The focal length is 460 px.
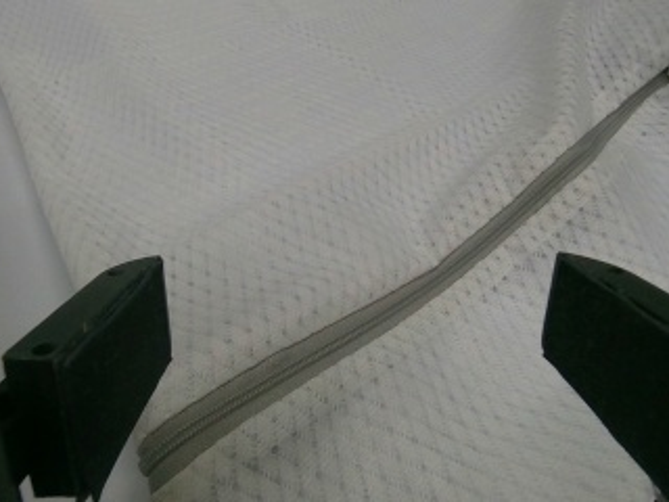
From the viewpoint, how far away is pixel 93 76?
24.4 centimetres

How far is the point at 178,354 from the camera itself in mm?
145

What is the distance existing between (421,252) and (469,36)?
0.21m

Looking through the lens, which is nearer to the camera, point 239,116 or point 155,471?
point 155,471

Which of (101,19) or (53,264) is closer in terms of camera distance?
(53,264)

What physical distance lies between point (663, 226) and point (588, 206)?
0.106 feet

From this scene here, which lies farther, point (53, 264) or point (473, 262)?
point (473, 262)

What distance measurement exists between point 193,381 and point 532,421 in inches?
4.14

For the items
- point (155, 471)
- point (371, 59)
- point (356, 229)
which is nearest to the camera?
point (155, 471)

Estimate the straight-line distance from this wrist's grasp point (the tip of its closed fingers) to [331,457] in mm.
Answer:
54

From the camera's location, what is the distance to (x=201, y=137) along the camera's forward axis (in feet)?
0.72

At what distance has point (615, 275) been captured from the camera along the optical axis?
0.282 ft

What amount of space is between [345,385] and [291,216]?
7.4cm

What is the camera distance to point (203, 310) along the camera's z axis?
0.511 feet

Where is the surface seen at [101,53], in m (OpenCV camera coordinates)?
(-0.139, -0.118, 0.261)

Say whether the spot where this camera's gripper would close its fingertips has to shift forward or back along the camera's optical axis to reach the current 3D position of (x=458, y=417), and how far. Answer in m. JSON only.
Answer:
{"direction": "forward", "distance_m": 0.026}

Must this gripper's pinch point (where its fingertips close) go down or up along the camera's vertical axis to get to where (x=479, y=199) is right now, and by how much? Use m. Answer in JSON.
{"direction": "up", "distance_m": 0.030}

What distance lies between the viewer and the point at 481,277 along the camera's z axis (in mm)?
180

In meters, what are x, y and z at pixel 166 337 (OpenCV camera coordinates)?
(-0.036, 0.019, 0.095)

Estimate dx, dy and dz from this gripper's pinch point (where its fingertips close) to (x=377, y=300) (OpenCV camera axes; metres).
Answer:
(0.012, 0.010, 0.054)

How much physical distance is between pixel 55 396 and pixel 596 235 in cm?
20.9

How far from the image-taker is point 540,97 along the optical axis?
265mm

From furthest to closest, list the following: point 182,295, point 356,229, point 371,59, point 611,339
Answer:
point 371,59 → point 356,229 → point 182,295 → point 611,339

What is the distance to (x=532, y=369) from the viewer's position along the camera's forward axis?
0.15 metres

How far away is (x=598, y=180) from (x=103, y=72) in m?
0.27

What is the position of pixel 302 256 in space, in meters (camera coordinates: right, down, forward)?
(-0.013, 0.002, 0.174)

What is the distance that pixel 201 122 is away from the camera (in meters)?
0.23
